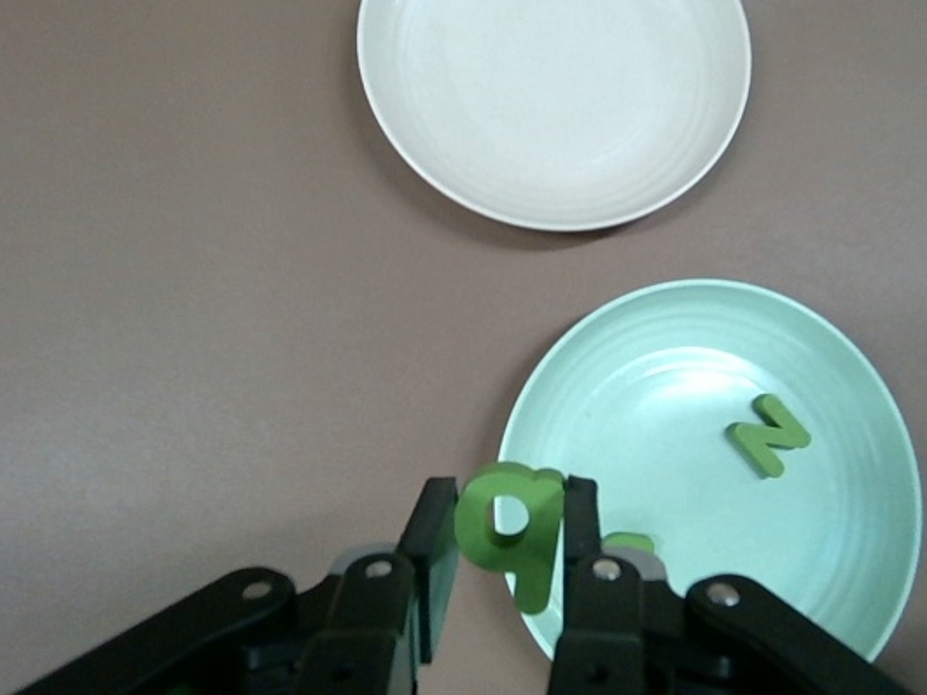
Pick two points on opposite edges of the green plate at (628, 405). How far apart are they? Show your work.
Physical size ≈ 18.8 cm
Opposite edges: (577, 325), (911, 576)
Size in the image = sqrt((911 - 577)^2 + (576 - 325)^2) = 418 px
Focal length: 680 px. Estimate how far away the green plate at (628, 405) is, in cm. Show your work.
Distance from the camera = focal length * physical size / size in the image = 680 * 18.8 / 418 = 30.6 cm
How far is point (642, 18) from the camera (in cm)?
37.0
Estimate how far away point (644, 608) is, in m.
0.112
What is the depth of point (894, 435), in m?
0.317
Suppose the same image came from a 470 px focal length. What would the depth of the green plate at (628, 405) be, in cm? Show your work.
Distance from the camera = focal length * physical size / size in the image = 470 * 18.8 / 418 = 21.1 cm
